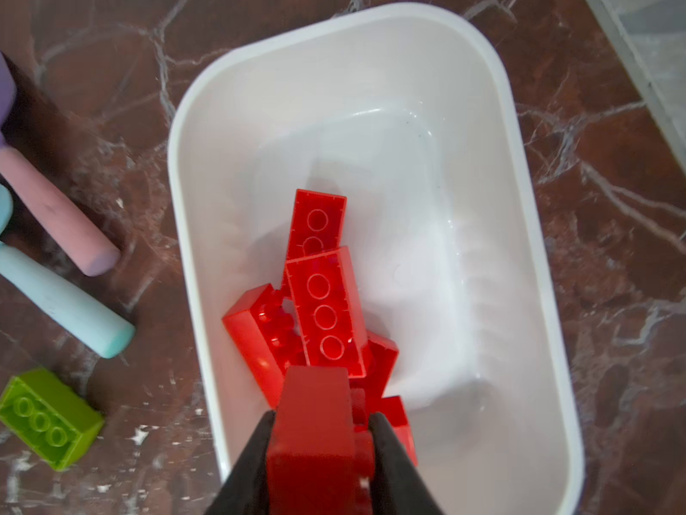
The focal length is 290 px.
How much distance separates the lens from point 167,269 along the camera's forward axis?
0.21m

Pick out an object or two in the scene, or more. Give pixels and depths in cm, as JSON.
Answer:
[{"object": "held red brick", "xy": [313, 401], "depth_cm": 7.8}]

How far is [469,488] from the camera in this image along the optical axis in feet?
0.53

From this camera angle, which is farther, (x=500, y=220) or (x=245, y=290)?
(x=245, y=290)

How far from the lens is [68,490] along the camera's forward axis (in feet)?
0.68

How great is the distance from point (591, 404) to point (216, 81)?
0.925 feet

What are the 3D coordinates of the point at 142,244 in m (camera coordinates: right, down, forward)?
(-0.152, -0.009, 0.207)

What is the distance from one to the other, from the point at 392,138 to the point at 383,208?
44 millimetres

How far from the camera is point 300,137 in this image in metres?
0.20

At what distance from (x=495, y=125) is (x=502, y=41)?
10.3 cm

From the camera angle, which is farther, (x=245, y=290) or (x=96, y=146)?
(x=96, y=146)

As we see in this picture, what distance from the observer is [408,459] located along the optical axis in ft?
0.24

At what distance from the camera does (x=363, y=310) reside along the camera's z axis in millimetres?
195

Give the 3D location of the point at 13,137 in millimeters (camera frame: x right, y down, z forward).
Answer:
(-264, -90, 210)

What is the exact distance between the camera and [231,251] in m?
0.17

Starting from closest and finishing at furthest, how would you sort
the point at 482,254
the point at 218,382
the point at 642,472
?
the point at 218,382
the point at 482,254
the point at 642,472

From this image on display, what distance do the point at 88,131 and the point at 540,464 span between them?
0.35 meters

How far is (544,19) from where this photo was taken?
199mm
